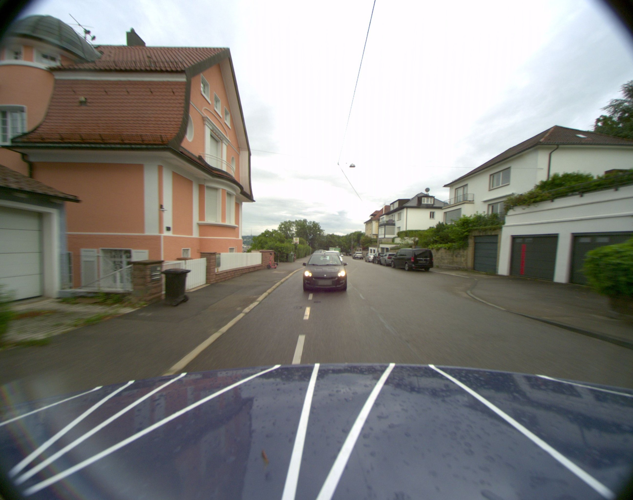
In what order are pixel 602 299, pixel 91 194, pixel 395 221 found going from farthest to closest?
1. pixel 395 221
2. pixel 91 194
3. pixel 602 299

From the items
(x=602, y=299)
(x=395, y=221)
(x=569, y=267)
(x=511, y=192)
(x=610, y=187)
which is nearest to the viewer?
(x=602, y=299)

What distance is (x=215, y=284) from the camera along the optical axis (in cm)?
915

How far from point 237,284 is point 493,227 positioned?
55.0 ft

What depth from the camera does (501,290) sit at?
9575 mm

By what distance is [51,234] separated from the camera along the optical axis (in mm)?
5374

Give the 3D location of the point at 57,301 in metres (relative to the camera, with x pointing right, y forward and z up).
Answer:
(-6.38, 5.46, -1.20)

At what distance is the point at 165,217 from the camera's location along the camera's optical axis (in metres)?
8.94

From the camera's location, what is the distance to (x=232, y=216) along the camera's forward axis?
44.7ft

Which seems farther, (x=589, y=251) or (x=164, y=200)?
(x=589, y=251)

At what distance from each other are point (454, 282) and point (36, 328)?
15.2 meters

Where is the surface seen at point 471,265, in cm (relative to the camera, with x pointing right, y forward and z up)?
(1206, 1738, -103)

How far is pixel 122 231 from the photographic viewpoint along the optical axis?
8.62 m

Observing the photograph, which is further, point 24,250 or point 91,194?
point 91,194

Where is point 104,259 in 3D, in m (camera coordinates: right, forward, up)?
(-8.51, 8.89, -0.27)

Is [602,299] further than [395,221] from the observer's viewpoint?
No

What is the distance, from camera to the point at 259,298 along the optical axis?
7.58 meters

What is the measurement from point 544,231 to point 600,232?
2.37 metres

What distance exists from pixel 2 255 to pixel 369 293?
968 cm

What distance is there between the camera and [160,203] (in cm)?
863

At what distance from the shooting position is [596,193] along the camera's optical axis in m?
9.97

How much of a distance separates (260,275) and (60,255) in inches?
328

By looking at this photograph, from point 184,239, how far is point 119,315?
225 inches
